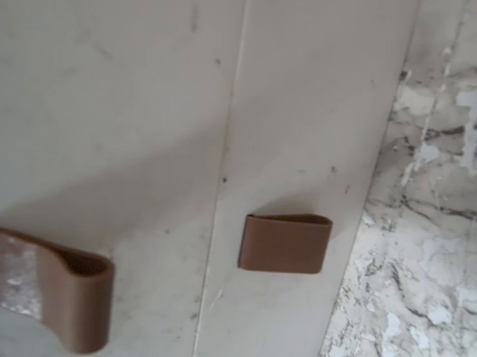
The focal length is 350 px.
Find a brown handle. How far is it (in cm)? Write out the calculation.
Location: (285, 243)
Opposite edges: (283, 272), (286, 213)
Size in pixels = sqrt((286 - 283)**2 + (272 - 213)**2) = 59 px
Actual size ~ 2.2 cm
Distance = focal length * actual size / size in pixels = 350 * 2.2 / 59 = 13.1 cm
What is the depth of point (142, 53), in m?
0.087
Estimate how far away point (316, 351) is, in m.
0.184
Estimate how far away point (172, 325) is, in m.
0.124
